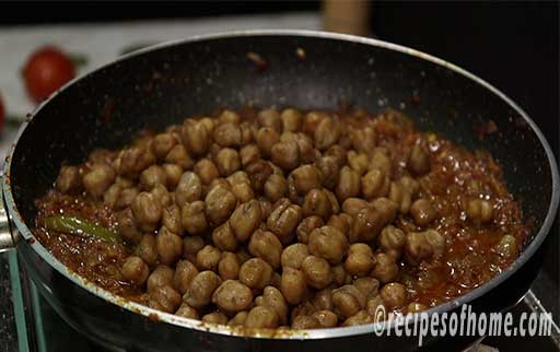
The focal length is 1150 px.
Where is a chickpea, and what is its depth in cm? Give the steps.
Position in the image: (284, 220)
Edges: (282, 243), (287, 199)
Span in pixels = √((287 - 282)² + (243 - 199)²) = 44 px
Real span ≈ 1.5 cm
Depth = focal length · real span / span in pixels = 1150 · 1.5 / 44 = 39.2 cm
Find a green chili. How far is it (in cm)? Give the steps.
Position in the image: (80, 227)
Edges: (45, 220), (119, 236)
Span in pixels = √((119 - 45)² + (236 - 220)²) = 76 px
Real span ≈ 2.6 cm
Depth = focal length · real span / span in pixels = 1150 · 2.6 / 76 = 39.3 cm
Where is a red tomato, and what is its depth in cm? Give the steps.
Position in the image: (47, 72)
Edges: (28, 94), (62, 53)
Span in pixels = √((62 - 28)² + (94 - 53)²) = 53 px
Real span ≈ 3.1 cm
Depth = focal length · real span / span in pixels = 1150 · 3.1 / 53 = 67.3 cm
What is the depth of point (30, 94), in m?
0.671
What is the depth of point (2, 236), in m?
0.371
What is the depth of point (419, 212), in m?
0.401
